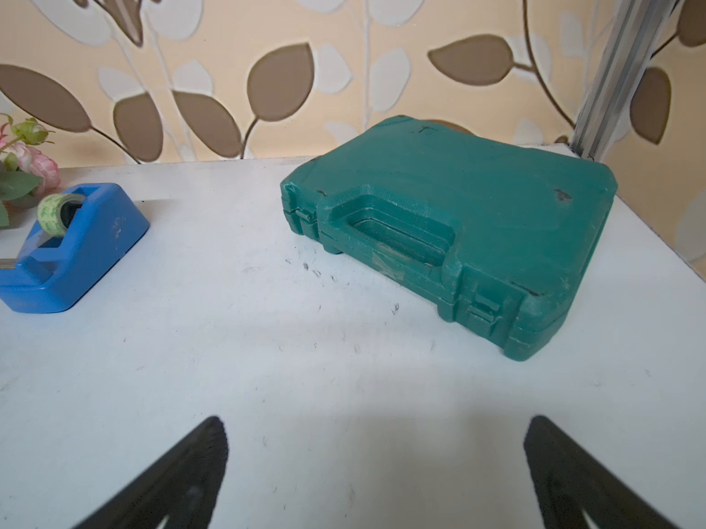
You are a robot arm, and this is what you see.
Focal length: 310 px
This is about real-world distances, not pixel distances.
The vector from the point at 68,488 to the point at 165,130 has a length of 16.9 in.
The vector from the point at 629,150 to the point at 116,510 has a length of 20.7 in.
The vector from the point at 101,298 to the point at 680,139 has a length of 22.7 in.
Between the point at 165,130 and the point at 680,139, the more distant from the lens is the point at 165,130.
The distance between the lens and the point at 659,69 is 12.4 in.
Between the point at 629,150 and the point at 116,510, the one lying at greater depth is the point at 629,150.
Of the point at 101,298 and the point at 68,488, the one nearer the lens is the point at 68,488.
